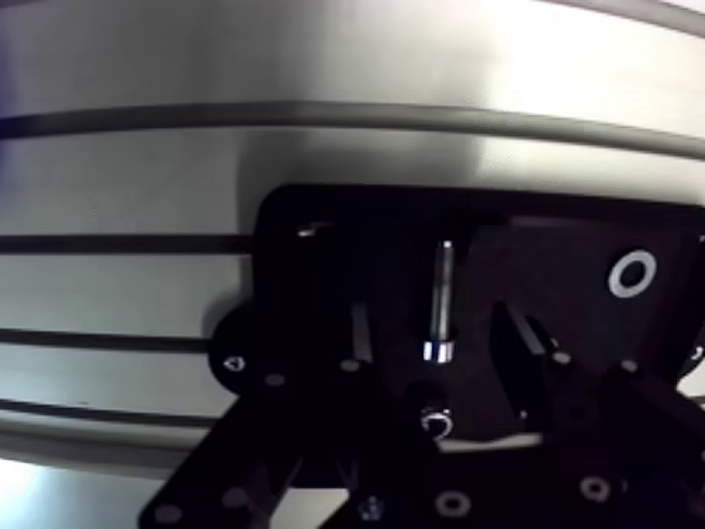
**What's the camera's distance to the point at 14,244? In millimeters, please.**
195 mm

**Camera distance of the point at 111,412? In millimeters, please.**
250 mm

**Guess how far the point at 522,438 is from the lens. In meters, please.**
0.253 m

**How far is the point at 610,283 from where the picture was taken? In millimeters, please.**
207 mm

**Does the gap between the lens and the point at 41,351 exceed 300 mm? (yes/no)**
No

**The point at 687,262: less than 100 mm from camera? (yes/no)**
No

